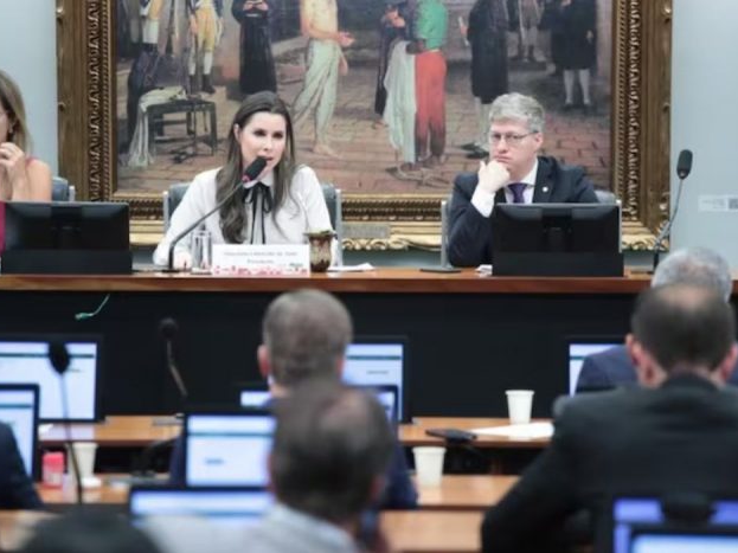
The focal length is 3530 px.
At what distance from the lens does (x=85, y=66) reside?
63.4 ft

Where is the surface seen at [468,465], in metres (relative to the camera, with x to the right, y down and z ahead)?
(0.32, 0.61, 11.34)

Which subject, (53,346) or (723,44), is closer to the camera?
(53,346)

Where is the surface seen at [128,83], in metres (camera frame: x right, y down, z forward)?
(-1.32, -1.06, 19.42)

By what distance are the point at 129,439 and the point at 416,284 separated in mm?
3127

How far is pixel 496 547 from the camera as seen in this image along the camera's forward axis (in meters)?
7.45

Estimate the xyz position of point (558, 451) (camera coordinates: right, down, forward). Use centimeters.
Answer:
(39, 36, 735)

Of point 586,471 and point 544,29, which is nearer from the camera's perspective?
point 586,471

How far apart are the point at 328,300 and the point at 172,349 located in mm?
5438

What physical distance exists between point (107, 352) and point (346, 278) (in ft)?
3.12

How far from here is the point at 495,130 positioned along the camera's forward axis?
15625mm

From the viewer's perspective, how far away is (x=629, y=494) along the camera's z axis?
6.48 meters

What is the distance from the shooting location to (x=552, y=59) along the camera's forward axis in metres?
19.5

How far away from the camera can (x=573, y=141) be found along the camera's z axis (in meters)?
19.4

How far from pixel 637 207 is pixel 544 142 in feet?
2.09

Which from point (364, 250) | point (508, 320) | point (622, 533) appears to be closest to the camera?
point (622, 533)

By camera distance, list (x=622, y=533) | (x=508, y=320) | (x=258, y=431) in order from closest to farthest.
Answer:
1. (x=622, y=533)
2. (x=258, y=431)
3. (x=508, y=320)

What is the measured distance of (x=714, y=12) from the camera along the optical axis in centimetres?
1955

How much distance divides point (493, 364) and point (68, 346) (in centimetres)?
266

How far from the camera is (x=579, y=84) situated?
19438 mm

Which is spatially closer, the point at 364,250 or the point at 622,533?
the point at 622,533

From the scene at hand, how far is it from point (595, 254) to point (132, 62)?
19.6 feet

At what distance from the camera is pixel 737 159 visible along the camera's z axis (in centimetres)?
1960
